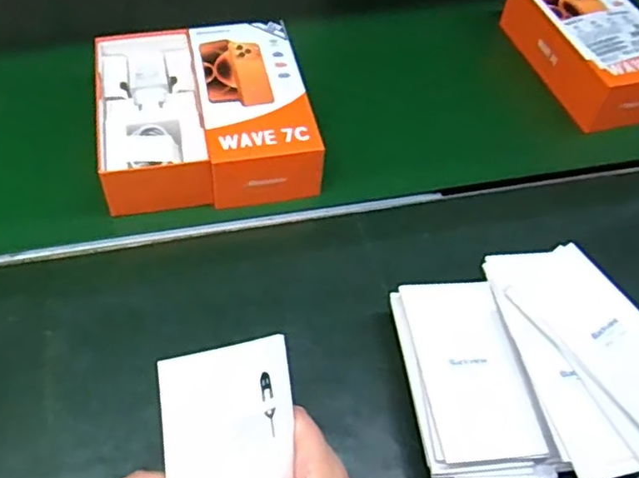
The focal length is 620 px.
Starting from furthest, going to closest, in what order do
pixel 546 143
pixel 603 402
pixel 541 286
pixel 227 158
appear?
pixel 546 143 > pixel 227 158 > pixel 541 286 > pixel 603 402

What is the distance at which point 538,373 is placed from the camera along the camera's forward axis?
40.3cm

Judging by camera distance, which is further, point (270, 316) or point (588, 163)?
point (588, 163)

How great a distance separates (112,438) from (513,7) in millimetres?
564

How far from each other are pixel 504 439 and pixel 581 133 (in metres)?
0.34

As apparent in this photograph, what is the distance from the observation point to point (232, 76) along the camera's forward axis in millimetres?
538

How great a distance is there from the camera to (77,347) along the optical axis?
0.43 metres

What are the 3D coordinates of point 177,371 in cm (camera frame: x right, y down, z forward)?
(-7.2, 6.7, 30.9)

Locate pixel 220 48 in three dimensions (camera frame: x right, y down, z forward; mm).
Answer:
(-91, -174, 563)

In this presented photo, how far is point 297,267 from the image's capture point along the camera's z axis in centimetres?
47.8

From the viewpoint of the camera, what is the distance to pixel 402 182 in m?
0.56

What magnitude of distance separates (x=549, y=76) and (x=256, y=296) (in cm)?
37.8

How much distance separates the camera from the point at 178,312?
443 millimetres

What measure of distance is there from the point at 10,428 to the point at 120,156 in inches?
8.75

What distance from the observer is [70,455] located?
39.2 centimetres

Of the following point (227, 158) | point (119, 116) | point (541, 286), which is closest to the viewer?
point (541, 286)

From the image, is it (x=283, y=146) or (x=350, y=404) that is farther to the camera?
(x=283, y=146)

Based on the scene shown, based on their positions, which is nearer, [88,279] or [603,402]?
[603,402]

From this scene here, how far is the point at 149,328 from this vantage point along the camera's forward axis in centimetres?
43.6

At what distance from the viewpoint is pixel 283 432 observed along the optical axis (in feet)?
1.12

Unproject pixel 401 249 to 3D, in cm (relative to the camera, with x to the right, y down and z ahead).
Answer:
(6.4, 0.8, 49.6)

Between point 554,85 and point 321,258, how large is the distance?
0.31m
